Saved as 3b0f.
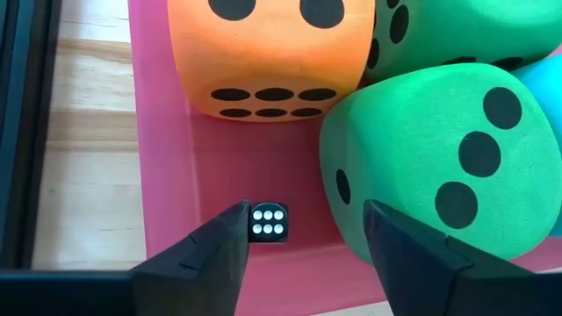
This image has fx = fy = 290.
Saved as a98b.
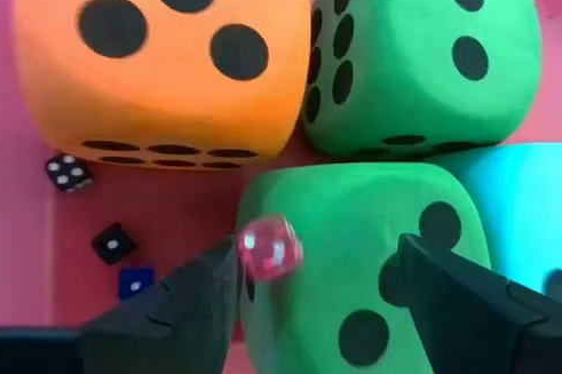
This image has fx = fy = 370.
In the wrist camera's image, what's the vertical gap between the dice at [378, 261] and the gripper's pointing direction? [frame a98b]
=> Move 0.2 inches down.
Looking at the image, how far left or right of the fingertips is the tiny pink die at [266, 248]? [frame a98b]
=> It comes to 0.6 inches left.
